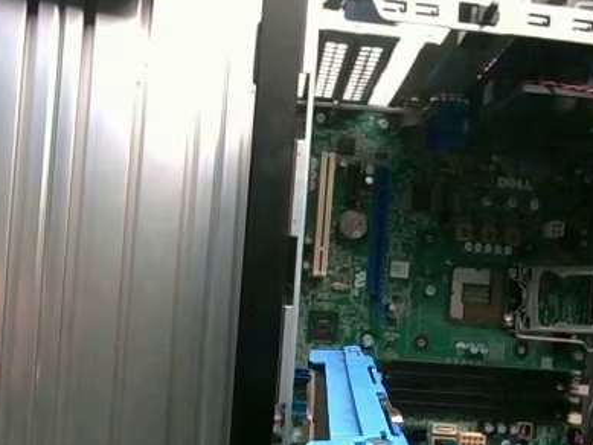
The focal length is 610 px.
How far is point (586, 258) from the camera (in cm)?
44.5
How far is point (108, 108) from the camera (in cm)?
43.3
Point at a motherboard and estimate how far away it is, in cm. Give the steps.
Location: (448, 247)
Endpoints: (445, 441), (466, 143)
Apparent span = √((466 − 445)² + (441 − 143)²) = 299 px
Real span ≈ 21.6 cm
Depth = focal length × real span / apparent span = 610 × 21.6 / 299 = 44.1 cm
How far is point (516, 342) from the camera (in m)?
0.44
